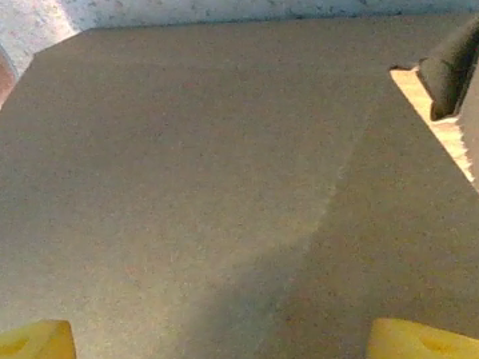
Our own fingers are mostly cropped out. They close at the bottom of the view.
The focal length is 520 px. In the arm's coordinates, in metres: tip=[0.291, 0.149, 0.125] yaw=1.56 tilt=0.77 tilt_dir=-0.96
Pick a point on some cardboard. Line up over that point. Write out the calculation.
Cardboard: at (218, 196)
Going straight down, the gripper lands at: (261, 293)
Gap right in the image ~ -0.024 m
Gap up in the image ~ -0.008 m (measured parallel to the ground, though from here the point appears above the landing spot)
Image right, in the arm's axes = (cos(yaw), sin(yaw)) = (cos(1.56), sin(1.56)) = (0.011, 1.000)
Image up, in the arm's axes = (-sin(yaw), cos(yaw)) = (-1.000, 0.011)
Move = gap right * image right + gap up * image up = -0.024 * (0.011, 1.000) + (-0.008) * (-1.000, 0.011) = (0.008, -0.024) m
Goal = tip + move = (0.291, 0.149) + (0.008, -0.024) = (0.299, 0.125) m
Length of the move = sqrt(0.008**2 + (-0.024)**2) = 0.025 m
Lined up already (within 0.02 m)? 0.025 >= 0.02, so no
